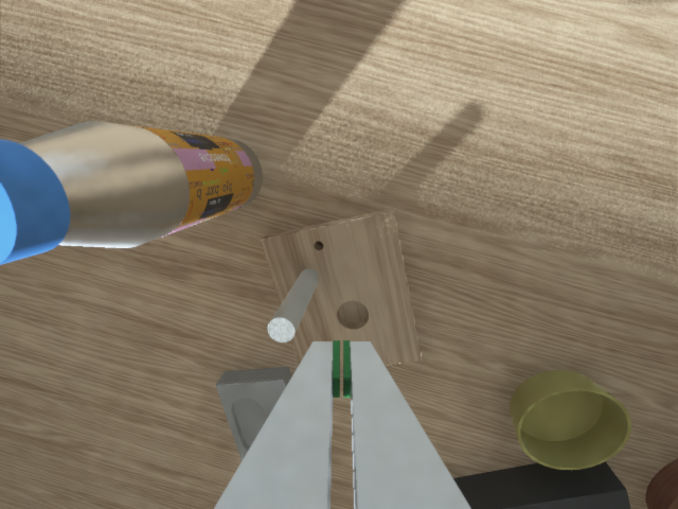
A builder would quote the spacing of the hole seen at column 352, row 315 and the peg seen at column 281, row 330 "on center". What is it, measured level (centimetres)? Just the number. 3.9
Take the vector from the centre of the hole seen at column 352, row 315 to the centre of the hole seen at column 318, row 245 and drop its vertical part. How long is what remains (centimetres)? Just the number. 5.3
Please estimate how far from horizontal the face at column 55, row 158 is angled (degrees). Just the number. 72
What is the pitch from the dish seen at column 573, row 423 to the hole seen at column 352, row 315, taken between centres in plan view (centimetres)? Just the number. 16.5
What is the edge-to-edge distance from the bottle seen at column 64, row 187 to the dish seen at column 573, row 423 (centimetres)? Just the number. 22.6
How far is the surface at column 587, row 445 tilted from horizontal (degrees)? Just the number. 81
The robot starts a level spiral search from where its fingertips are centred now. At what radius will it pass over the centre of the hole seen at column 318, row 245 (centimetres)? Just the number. 2.7
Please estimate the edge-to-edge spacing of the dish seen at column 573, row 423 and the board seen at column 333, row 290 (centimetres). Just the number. 7.3
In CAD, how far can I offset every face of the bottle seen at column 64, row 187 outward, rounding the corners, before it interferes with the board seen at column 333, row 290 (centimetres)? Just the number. 2.4
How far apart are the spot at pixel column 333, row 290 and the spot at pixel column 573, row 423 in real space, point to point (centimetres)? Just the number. 20.2
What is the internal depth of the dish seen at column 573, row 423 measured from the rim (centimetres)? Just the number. 1.9
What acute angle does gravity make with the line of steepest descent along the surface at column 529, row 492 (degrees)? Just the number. 0
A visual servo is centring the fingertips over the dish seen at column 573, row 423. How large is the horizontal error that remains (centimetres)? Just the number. 18.2
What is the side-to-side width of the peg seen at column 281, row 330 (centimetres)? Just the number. 1.3
